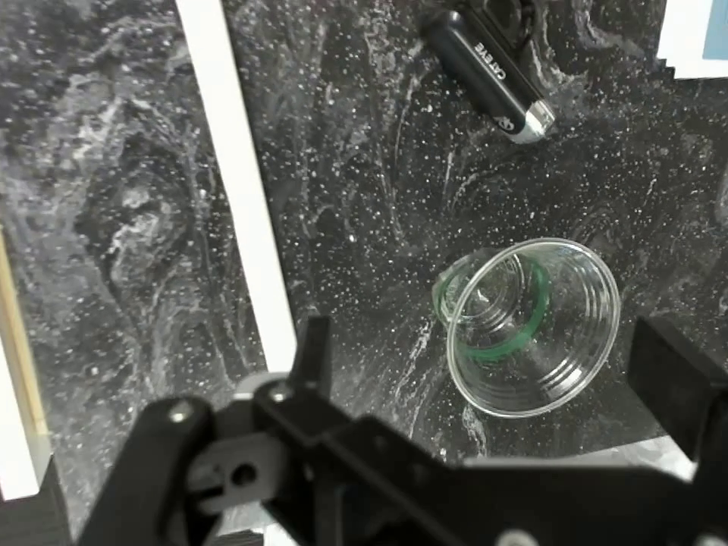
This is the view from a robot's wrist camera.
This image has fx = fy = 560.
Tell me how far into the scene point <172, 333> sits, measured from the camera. About 12.0 in.
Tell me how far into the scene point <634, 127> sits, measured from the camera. About 13.8 in.
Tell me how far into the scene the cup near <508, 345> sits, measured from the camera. About 14.9 in.
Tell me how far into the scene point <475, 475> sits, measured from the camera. About 3.3 in.
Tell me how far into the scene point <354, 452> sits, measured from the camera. About 3.5 in.
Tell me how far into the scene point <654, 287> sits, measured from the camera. About 15.9 in.
